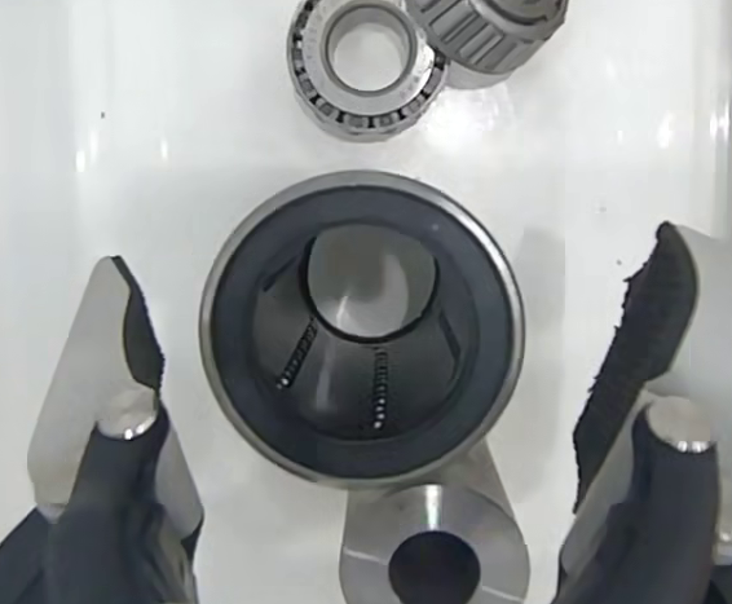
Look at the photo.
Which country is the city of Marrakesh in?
Marrakesh is in Morocco.

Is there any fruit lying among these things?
No, there isn't.

What is the distance between the camera and the spot at pixel (555, 179), in meters? Number only.
0.155

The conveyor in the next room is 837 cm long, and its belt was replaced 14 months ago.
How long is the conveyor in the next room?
837 cm

Tell me the distance from the viewpoint to the spot at pixel (723, 122). Report lengths in meters. Number only.
0.149

I want the one farther from the camera, the spot at pixel (574, 185) or the silver cylinder at (361, 559).
spot at pixel (574, 185)

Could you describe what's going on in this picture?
An open two-fingered gripper is poised over several metal parts on a shiny white surface. A wide, hollow cylinder with a dark rim sits in the middle, with a thick metal piece with a dark round hole just below it. Two roller bearings rest near the top.

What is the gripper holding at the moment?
The gripper isn't holding anything; its jaws are open.

From this vantage point, how far off is the spot at (361, 60), in meters? Number only.
0.144

